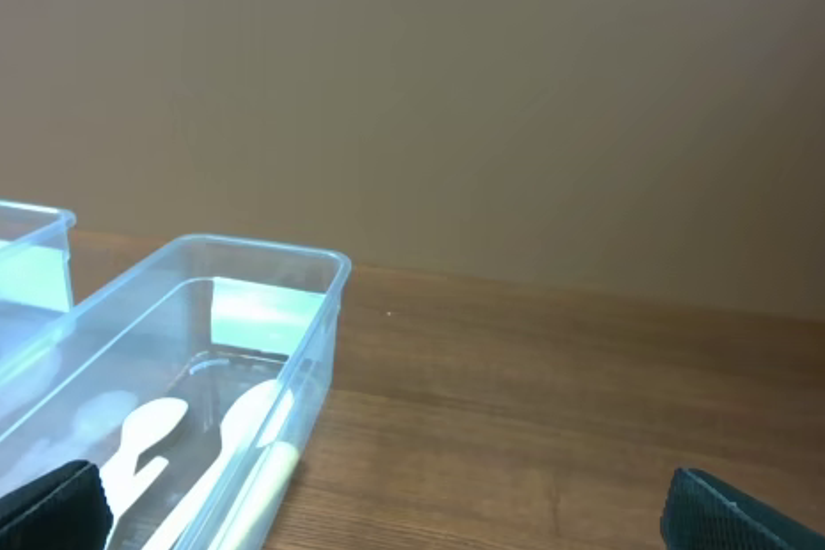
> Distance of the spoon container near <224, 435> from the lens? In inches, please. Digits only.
14.4
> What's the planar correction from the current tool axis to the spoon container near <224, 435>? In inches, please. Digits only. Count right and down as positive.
-4.1, 6.6
